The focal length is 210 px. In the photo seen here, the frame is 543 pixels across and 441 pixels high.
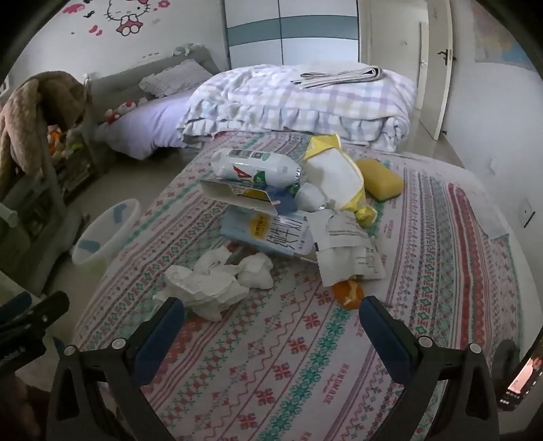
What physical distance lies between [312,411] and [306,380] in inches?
1.21

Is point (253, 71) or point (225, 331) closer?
point (225, 331)

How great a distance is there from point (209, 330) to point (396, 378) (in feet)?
0.562

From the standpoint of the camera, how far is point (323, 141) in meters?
0.232

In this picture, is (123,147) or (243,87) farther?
(123,147)

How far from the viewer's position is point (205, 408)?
0.131 metres

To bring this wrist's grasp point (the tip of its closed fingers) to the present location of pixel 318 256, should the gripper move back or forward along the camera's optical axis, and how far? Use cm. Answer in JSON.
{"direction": "forward", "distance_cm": 5.3}

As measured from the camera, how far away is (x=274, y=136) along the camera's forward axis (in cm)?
47.2

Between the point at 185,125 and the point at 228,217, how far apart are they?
527 millimetres

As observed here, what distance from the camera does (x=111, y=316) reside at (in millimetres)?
187

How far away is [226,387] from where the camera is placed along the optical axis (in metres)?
0.147

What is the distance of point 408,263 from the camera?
0.220 m

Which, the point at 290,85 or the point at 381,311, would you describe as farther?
the point at 290,85

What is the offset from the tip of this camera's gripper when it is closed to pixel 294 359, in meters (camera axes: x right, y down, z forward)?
(0.017, 0.070, 0.034)

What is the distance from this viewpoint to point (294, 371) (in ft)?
0.511

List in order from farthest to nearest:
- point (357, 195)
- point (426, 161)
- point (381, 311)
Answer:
point (426, 161)
point (357, 195)
point (381, 311)

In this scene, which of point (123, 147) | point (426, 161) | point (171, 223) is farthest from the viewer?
point (123, 147)

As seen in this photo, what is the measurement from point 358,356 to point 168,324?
162mm

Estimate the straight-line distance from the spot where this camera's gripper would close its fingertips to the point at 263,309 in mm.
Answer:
78

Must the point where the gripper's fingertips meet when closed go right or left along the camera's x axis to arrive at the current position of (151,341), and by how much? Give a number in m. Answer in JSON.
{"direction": "left", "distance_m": 0.051}

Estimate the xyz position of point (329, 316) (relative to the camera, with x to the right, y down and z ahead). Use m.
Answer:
(0.055, 0.076, 0.190)

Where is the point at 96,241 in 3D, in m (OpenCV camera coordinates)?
(-0.403, 0.006, 0.350)

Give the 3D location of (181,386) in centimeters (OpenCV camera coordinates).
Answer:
(-8.4, 13.6, 14.4)

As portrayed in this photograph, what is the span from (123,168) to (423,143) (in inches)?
100.20

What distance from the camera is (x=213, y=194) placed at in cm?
21.2

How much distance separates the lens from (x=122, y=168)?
123.6cm

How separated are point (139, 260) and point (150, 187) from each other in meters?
0.922
